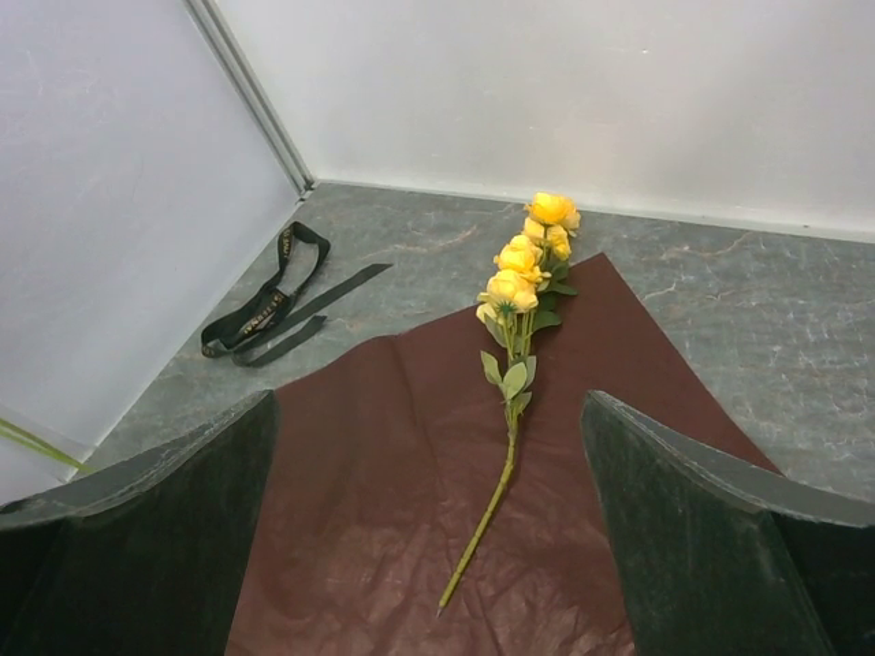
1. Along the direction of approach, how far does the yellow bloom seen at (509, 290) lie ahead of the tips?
Roughly 31.7 centimeters
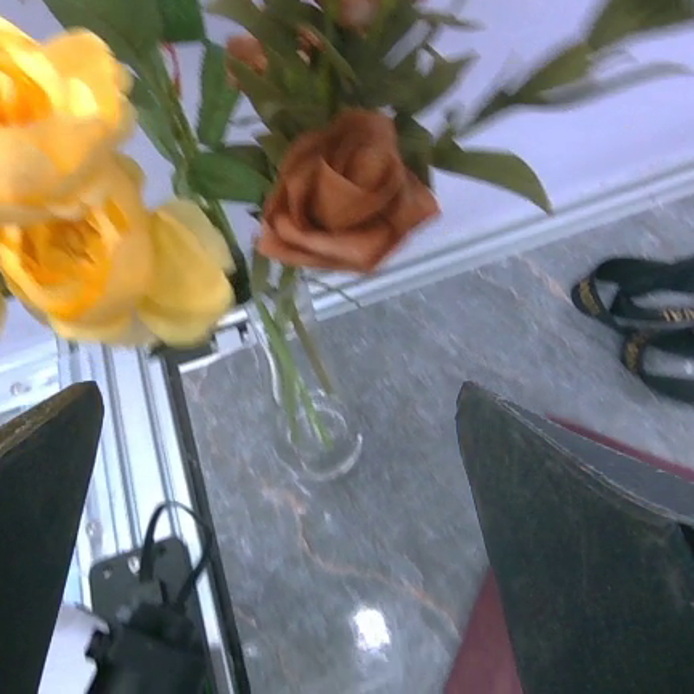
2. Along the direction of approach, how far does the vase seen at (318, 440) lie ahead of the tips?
Roughly 15.4 centimeters
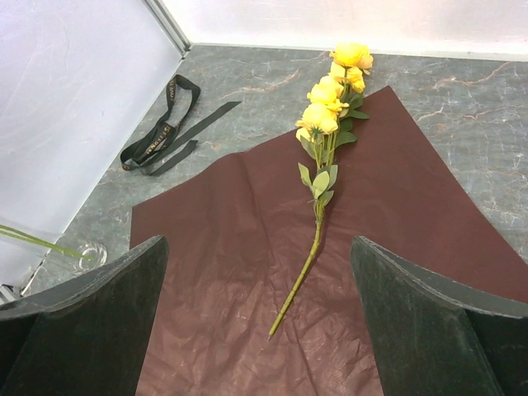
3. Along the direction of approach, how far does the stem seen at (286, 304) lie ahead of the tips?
Roughly 9.3 centimeters
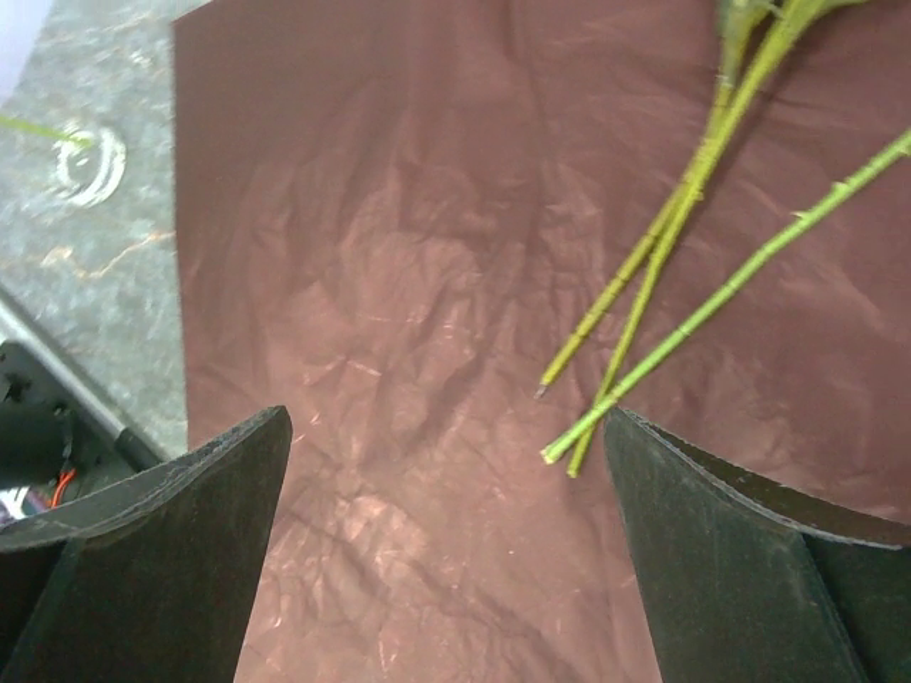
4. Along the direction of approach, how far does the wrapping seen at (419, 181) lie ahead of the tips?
Roughly 20.4 centimeters
